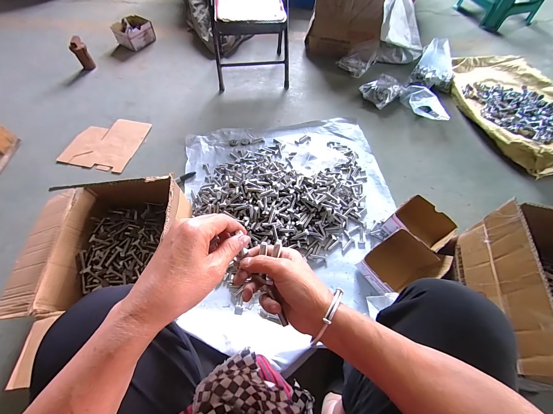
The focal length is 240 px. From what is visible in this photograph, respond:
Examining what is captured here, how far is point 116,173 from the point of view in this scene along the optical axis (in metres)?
0.880

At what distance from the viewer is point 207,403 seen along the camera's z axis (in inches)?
9.70

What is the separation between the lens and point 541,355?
40.6 cm

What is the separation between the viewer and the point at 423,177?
0.881m

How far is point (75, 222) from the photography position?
622mm

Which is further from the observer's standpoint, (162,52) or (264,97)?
(162,52)

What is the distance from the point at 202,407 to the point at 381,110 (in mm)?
1158

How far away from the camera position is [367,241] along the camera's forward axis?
2.457ft

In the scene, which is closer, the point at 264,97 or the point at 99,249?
the point at 99,249

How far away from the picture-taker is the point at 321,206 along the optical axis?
0.738 metres

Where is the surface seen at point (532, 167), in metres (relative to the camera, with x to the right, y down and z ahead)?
(0.886, -0.137, 0.831)

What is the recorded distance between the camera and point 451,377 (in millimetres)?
210

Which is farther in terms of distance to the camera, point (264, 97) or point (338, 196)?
point (264, 97)

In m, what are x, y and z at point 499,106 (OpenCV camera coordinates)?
(0.968, -0.437, 1.044)

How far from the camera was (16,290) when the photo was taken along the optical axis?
1.761 feet

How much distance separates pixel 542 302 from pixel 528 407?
0.338 metres

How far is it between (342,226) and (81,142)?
1.044 metres

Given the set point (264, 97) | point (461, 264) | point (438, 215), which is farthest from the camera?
point (264, 97)

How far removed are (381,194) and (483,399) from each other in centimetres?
70.1

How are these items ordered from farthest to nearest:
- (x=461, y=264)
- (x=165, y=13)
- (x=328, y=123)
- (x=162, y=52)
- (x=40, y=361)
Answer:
1. (x=165, y=13)
2. (x=162, y=52)
3. (x=328, y=123)
4. (x=461, y=264)
5. (x=40, y=361)

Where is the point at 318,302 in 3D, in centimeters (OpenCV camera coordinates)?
(4.2, 9.4, 23.7)

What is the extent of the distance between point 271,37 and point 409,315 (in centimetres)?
149.7

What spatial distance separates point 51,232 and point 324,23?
1344 millimetres
